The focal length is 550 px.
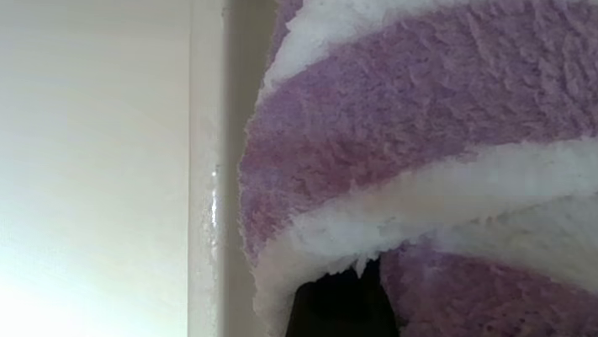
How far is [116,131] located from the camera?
11.46 inches

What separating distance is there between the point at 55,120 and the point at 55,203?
0.148 ft

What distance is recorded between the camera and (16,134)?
31.4 centimetres

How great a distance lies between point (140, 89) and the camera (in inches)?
11.32

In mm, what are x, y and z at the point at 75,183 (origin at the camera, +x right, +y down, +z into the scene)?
(-120, 8, 302)

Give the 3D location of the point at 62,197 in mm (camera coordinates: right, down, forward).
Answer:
(-128, 16, 306)

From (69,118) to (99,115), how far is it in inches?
0.76

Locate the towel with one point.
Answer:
[463, 117]

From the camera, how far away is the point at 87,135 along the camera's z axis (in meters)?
0.297

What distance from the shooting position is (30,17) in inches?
12.11

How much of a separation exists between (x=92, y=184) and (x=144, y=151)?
0.122 ft

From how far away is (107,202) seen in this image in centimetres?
29.5

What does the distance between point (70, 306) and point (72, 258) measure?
1.13 inches

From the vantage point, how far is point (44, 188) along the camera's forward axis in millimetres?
310

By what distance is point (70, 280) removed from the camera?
1.021ft
